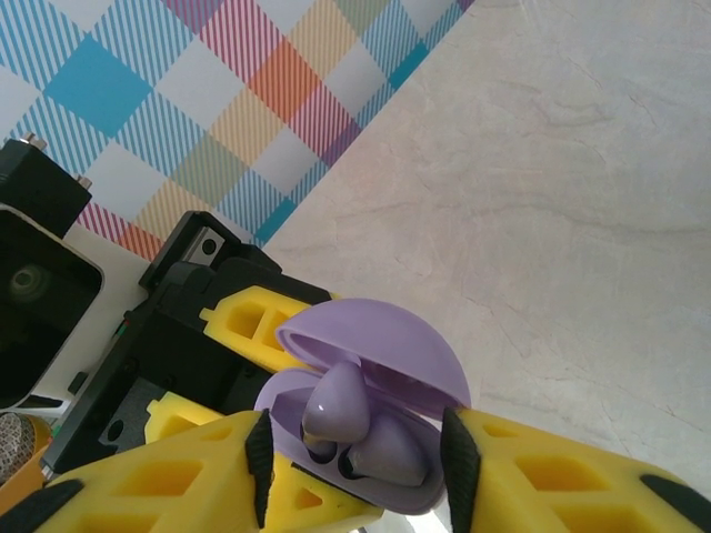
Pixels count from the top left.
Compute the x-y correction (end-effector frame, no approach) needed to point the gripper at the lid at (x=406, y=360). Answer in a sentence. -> For a straight-on approach to the lid at (x=406, y=360), shift the end effector 1.1 cm right and 1.1 cm up.
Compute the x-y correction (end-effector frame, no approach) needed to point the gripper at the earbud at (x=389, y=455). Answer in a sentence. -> For a straight-on approach to the earbud at (x=389, y=455), shift the end effector 0.7 cm right and 1.0 cm down.
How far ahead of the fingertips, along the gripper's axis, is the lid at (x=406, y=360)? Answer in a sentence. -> Along where the gripper points, the separation between its tips and the lid at (x=406, y=360) is 1.0 cm.
